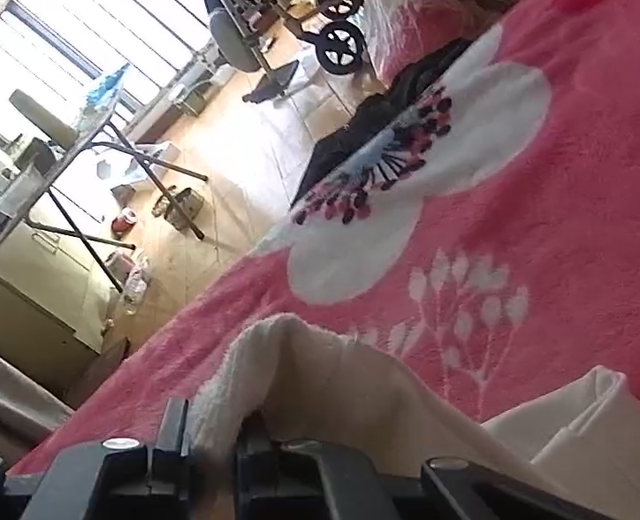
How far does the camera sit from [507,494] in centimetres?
8.6

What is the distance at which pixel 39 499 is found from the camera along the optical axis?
7.6 centimetres

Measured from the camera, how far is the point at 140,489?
0.09 meters

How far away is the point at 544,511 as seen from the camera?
0.08 metres

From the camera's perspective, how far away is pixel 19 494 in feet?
0.26

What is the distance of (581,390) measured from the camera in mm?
211

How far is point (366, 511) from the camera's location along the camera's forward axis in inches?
3.17
